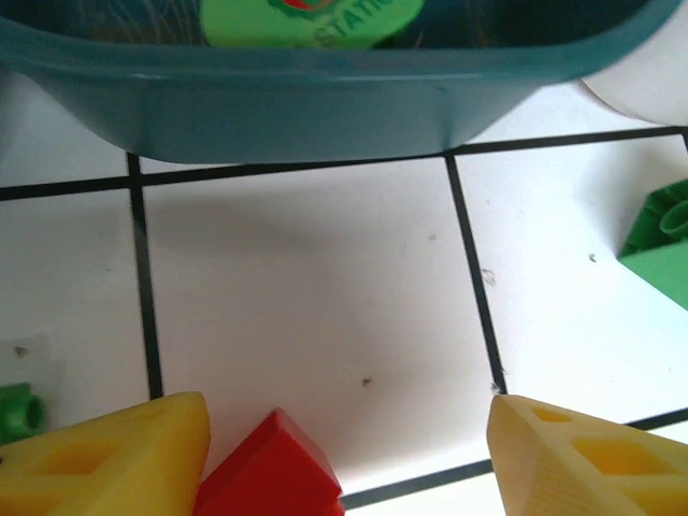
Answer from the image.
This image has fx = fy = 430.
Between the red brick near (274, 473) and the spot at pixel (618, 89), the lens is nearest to the red brick near (274, 473).
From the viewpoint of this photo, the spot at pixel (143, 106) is 81 millimetres away.
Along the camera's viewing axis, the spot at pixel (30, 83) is 124 millimetres out.
